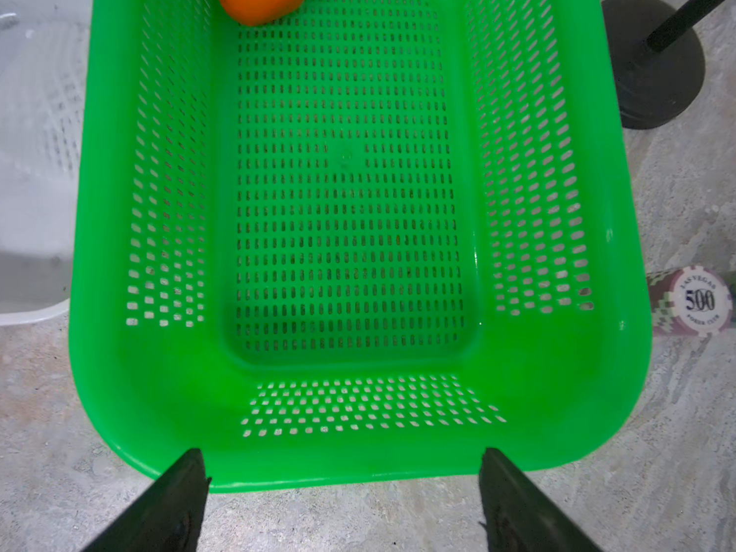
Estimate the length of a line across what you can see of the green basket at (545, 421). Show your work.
Actual size ≈ 26.6 cm
Opposite edges: (78, 226), (637, 226)
Size in pixels = 637 − 78 = 559 px
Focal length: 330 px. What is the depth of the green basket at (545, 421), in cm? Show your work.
Distance from the camera = focal length × actual size ÷ size in pixels = 330 × 26.6 ÷ 559 = 15.7 cm
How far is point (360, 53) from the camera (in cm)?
27.5
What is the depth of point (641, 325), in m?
0.159
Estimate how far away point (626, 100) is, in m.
0.275
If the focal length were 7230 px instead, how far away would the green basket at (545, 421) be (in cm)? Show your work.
Distance from the camera = focal length × actual size ÷ size in pixels = 7230 × 26.6 ÷ 559 = 344.0 cm
